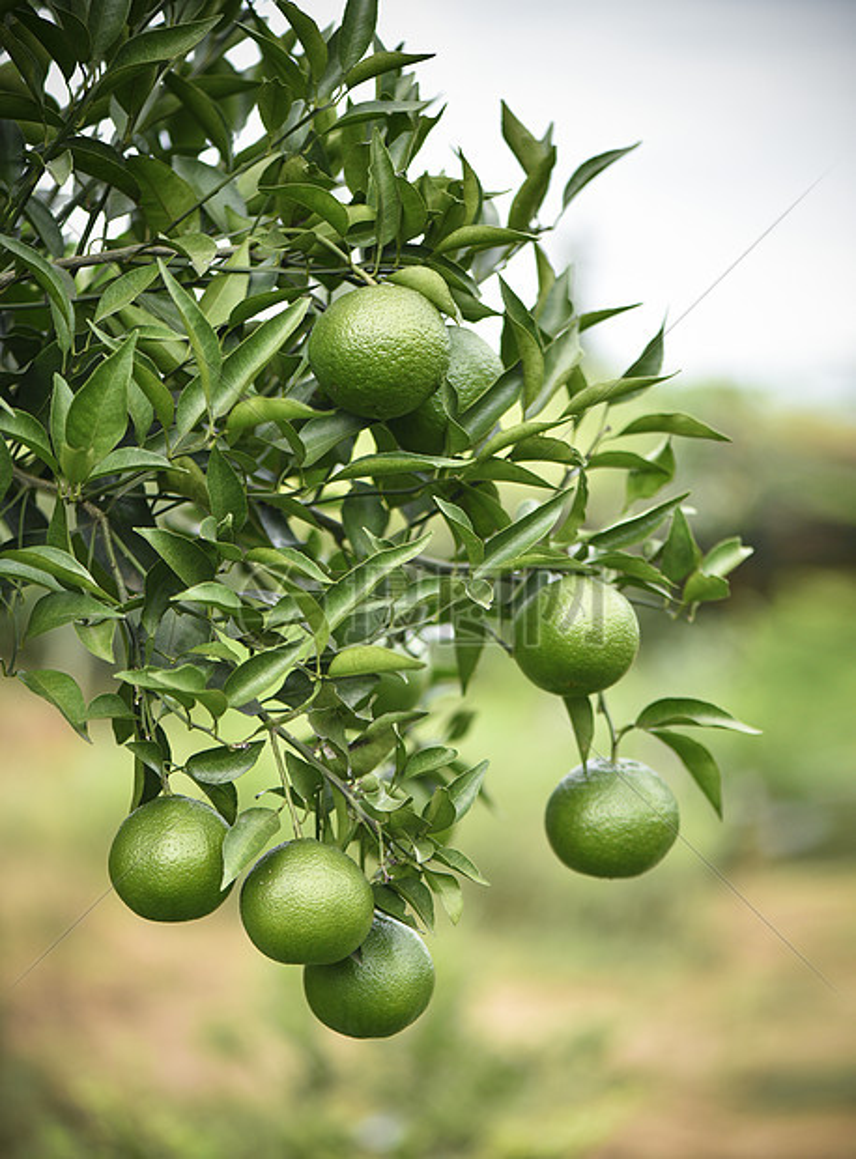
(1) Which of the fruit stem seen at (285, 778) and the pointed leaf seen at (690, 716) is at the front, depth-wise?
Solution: The fruit stem.
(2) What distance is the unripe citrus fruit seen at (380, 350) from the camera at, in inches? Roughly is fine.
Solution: 27 in.
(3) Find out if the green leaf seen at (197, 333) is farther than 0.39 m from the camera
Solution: Yep.
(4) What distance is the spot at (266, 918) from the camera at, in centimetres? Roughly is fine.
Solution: 69 cm.
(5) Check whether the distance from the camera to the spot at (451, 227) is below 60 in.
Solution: Yep.
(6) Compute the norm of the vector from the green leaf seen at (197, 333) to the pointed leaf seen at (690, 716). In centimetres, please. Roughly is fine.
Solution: 34 cm.
